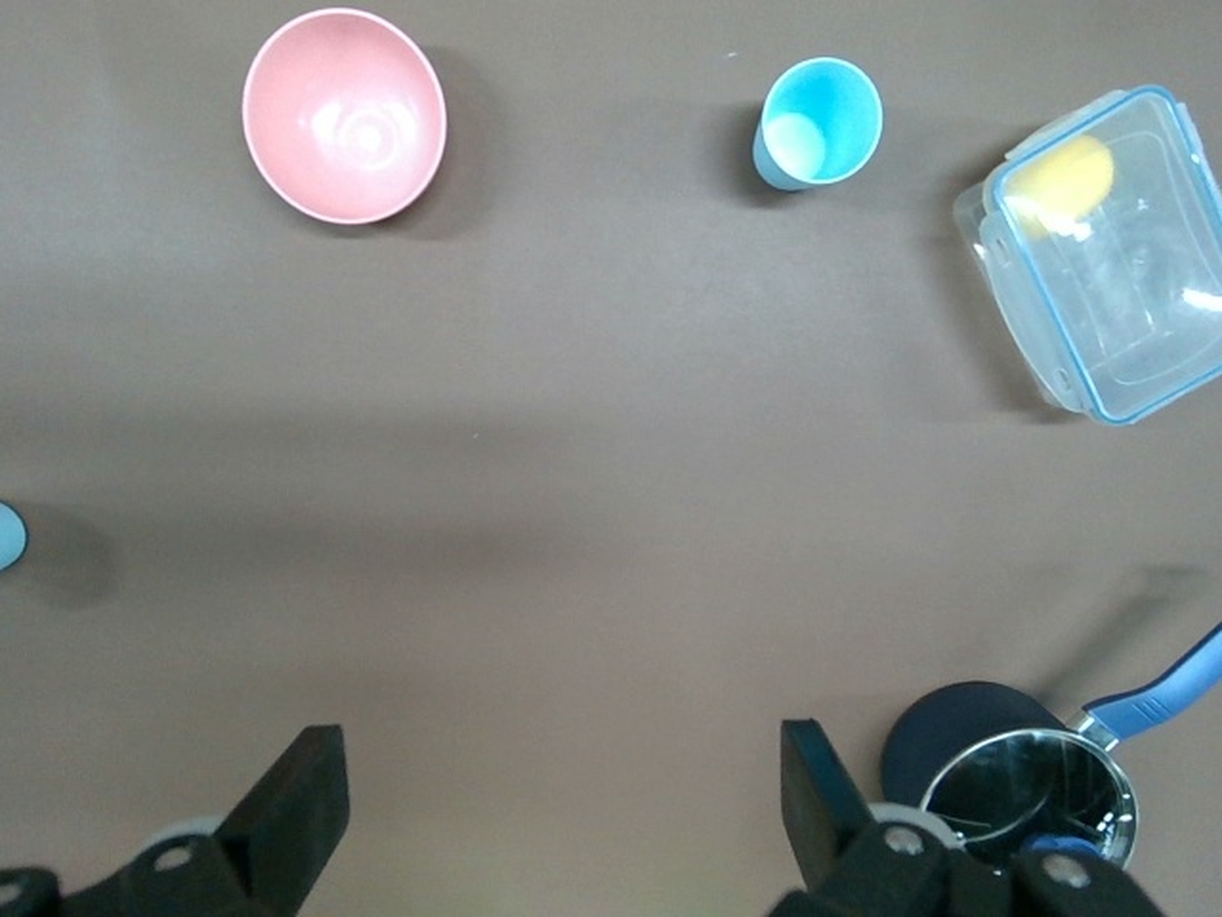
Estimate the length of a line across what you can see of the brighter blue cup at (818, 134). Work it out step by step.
Actual size ≈ 8.0 cm
Edges: (801, 64), (830, 183)
Size in pixels = √((830 − 801)² + (183 − 64)²) = 122 px
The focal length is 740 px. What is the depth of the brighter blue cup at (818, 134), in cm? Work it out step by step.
Distance from the camera = focal length × actual size / size in pixels = 740 × 8.0 / 122 = 48.5 cm
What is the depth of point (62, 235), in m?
0.543
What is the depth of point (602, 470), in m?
0.584
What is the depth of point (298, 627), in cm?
60.2
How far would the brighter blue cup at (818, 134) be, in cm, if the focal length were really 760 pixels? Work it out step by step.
Distance from the camera = focal length × actual size / size in pixels = 760 × 8.0 / 122 = 49.8 cm
